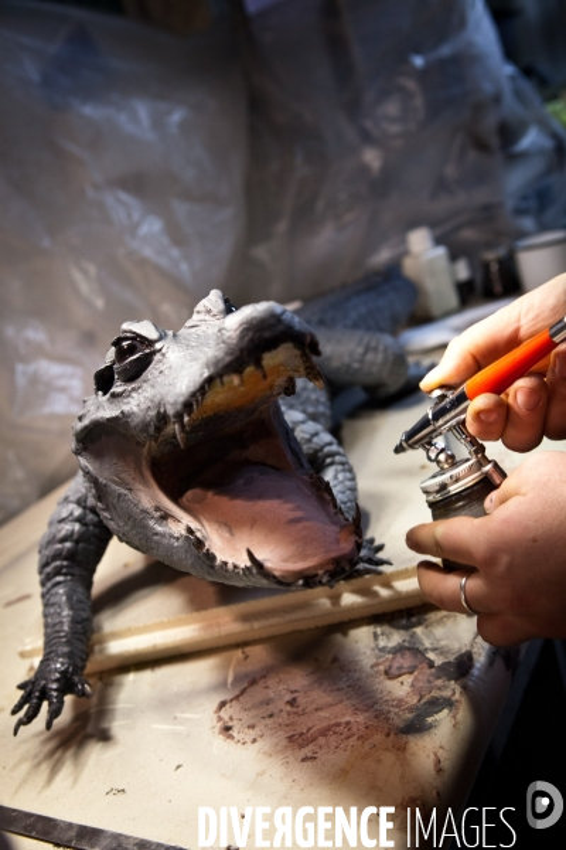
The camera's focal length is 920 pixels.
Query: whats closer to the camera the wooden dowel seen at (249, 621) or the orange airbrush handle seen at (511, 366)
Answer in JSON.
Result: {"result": "orange airbrush handle"}
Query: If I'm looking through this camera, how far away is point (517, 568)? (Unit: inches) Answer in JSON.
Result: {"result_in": 21.2}
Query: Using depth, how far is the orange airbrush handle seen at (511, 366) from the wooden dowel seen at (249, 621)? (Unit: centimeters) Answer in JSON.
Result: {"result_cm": 28.3}
